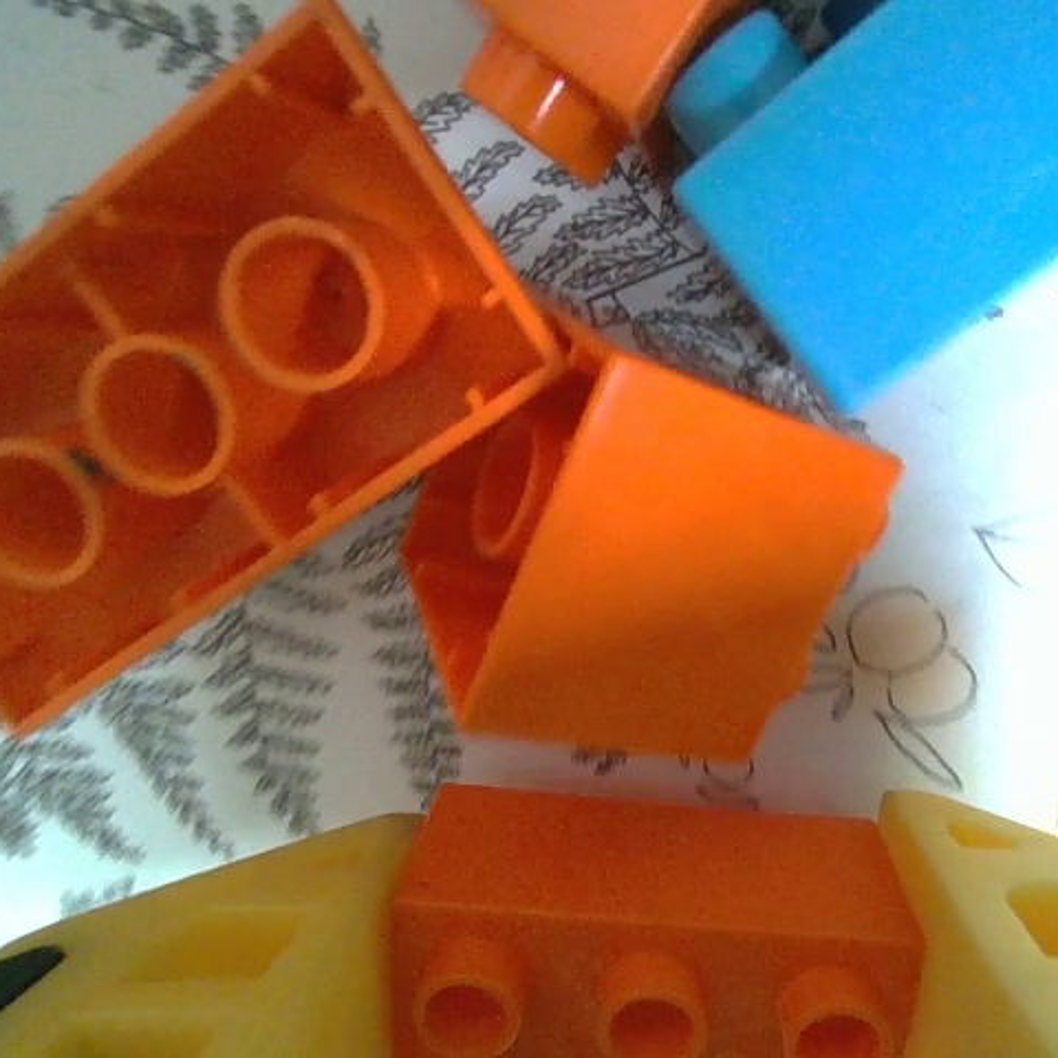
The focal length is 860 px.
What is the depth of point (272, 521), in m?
0.068
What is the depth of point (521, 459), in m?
0.074
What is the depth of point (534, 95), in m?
0.056
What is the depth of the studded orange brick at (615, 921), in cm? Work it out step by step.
True span ≈ 4.6 cm
Edges: (393, 921), (915, 921)
Span in pixels = 915 − 393 = 522 px
Depth = focal length × true span / span in pixels = 860 × 4.6 / 522 = 7.6 cm
